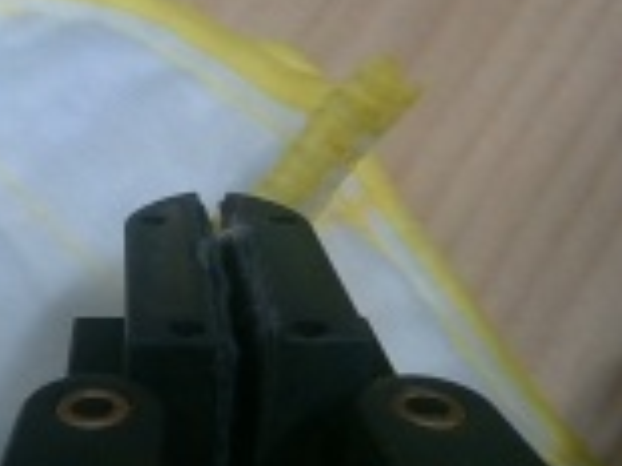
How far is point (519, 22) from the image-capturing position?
17.5 cm

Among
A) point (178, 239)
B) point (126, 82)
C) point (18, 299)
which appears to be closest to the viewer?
point (178, 239)

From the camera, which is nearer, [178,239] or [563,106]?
[178,239]

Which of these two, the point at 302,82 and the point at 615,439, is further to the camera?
the point at 302,82

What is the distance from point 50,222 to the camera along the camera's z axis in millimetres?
139

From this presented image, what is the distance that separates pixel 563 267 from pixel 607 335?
12 millimetres

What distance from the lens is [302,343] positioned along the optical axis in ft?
0.259

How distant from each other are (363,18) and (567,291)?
0.204 feet

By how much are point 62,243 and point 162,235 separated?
0.152 feet

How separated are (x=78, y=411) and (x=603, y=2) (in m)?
0.144

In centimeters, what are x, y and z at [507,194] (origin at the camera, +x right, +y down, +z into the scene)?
(3.2, -0.6, 15.6)

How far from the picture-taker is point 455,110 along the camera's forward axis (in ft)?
0.534

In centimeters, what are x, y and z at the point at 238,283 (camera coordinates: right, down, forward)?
(-0.8, 0.5, 9.4)

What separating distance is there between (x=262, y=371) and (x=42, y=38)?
10.2cm

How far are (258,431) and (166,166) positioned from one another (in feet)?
0.247

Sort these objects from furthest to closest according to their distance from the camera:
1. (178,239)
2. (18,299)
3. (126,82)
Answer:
(126,82), (18,299), (178,239)

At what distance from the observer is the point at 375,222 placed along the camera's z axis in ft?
0.486

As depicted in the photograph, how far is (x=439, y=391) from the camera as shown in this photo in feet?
0.259

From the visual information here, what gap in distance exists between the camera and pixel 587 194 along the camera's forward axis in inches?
6.22

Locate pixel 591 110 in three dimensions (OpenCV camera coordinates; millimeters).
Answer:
(48, -22, 167)

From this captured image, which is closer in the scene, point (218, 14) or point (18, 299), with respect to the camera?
point (18, 299)

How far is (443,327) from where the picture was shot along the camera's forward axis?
14.1 cm

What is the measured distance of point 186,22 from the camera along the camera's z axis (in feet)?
0.535
